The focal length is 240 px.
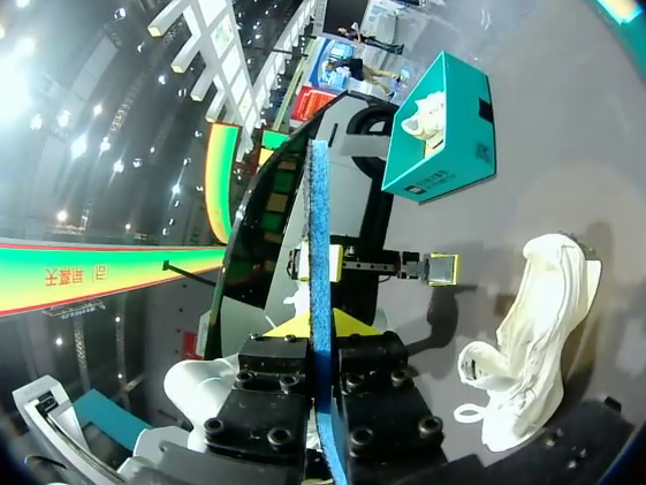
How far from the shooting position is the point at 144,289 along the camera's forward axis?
5030 millimetres

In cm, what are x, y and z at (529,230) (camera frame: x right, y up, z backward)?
(33.6, 1.0, -29.3)

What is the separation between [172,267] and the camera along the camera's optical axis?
5599mm

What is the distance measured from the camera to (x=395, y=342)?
0.274 ft

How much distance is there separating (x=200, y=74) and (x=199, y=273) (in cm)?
536.3

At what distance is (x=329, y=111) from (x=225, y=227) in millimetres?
4612

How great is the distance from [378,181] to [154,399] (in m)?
8.237

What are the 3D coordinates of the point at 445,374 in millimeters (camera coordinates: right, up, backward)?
(249, -280, -406)

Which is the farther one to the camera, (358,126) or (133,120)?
(133,120)

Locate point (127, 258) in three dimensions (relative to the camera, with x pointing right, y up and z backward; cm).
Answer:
(-451.5, -48.3, -431.5)

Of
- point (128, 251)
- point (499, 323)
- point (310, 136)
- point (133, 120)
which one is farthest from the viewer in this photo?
point (128, 251)

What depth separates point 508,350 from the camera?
20.7 cm

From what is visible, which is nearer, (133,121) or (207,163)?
(133,121)

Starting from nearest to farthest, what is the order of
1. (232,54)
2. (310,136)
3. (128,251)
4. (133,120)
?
(310,136)
(133,120)
(128,251)
(232,54)

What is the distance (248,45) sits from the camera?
206.17 inches

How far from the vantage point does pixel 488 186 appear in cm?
41.8

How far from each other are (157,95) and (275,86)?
385.1 centimetres

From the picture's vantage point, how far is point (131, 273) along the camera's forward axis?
4506 millimetres

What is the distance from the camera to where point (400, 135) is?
75.5 centimetres

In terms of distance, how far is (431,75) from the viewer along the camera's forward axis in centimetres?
49.4

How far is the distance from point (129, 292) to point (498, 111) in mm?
6872

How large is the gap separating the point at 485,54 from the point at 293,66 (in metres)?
7.825

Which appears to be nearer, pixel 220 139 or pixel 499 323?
pixel 499 323
